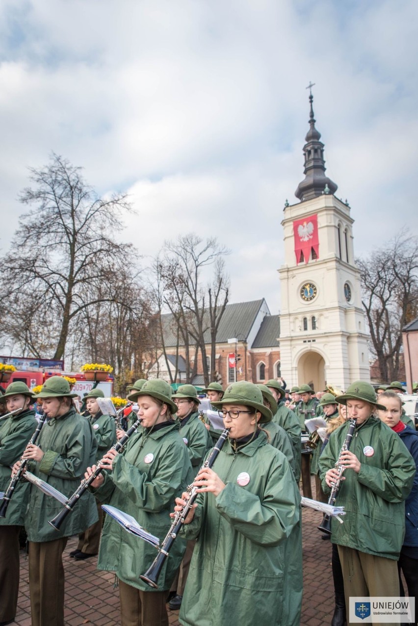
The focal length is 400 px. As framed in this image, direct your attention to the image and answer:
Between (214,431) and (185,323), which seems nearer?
(214,431)

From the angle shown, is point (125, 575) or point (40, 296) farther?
point (40, 296)

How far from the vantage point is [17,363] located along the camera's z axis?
16.0m

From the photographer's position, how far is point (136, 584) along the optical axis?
2.98 metres

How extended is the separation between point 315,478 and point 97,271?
13.3 metres

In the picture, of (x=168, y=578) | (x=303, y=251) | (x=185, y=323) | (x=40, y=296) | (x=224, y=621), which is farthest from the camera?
(x=303, y=251)

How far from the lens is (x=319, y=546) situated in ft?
21.0

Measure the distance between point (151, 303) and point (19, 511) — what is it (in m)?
18.2

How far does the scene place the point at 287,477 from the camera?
2.49 m

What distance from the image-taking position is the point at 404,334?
29.2m

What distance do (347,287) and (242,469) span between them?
43.4m

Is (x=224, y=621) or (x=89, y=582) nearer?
(x=224, y=621)

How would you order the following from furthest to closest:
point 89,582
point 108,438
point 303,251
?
point 303,251 > point 108,438 > point 89,582

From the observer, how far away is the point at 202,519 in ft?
8.91

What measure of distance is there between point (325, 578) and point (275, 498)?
3.76m

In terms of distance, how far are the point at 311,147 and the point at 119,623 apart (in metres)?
51.3

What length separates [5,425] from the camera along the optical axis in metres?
4.64

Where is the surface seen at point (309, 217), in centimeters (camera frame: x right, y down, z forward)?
(1089, -1033, 4372)

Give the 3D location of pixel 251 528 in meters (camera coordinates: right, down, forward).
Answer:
(0.24, 1.23, 2.29)

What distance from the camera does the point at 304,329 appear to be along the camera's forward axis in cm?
4266

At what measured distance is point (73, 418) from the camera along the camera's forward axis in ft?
13.9

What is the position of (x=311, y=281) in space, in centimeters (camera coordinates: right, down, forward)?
(1093, -339, 4281)

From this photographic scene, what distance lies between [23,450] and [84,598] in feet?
6.14
